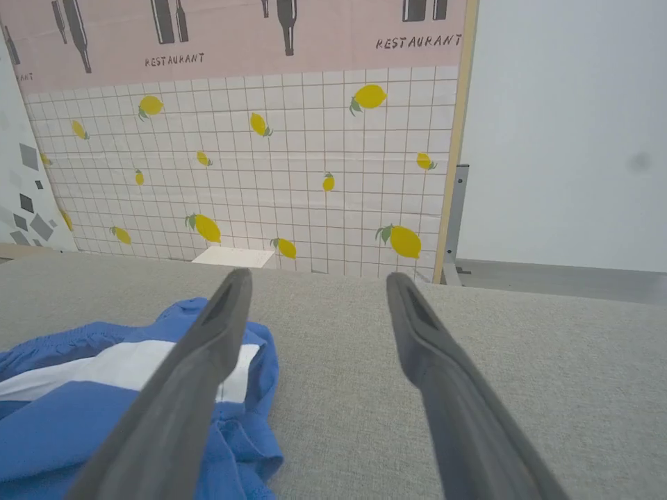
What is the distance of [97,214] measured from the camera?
3.606ft

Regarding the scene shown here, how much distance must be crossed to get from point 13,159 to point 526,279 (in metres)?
1.711

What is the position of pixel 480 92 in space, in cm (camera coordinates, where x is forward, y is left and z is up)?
(86.1, -35.9, 38.6)

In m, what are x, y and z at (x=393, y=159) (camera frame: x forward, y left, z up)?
(0.829, -0.142, 0.216)

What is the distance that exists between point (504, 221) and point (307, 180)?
55.9cm

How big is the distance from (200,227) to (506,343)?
0.924 metres

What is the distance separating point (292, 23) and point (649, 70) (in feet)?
2.627

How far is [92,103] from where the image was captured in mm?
919

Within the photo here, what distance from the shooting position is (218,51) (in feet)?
2.635

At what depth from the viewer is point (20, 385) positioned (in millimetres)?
207

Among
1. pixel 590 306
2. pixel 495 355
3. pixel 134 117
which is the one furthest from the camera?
pixel 134 117

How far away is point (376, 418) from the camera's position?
0.792 feet

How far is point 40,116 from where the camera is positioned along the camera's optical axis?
96.9cm

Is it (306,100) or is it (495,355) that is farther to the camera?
(306,100)

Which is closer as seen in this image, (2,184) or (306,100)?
(306,100)

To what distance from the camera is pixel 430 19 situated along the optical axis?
70.5 cm

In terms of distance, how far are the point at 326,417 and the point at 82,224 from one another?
1.273 m

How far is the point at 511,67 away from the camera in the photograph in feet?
2.707

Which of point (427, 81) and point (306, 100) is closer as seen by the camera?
point (427, 81)

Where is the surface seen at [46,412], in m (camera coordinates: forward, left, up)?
(0.188, 0.172, -0.098)

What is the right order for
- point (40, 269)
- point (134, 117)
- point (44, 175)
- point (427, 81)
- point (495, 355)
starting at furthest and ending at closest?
point (44, 175), point (134, 117), point (427, 81), point (40, 269), point (495, 355)

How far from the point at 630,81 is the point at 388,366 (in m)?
0.934

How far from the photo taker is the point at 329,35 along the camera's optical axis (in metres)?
0.749
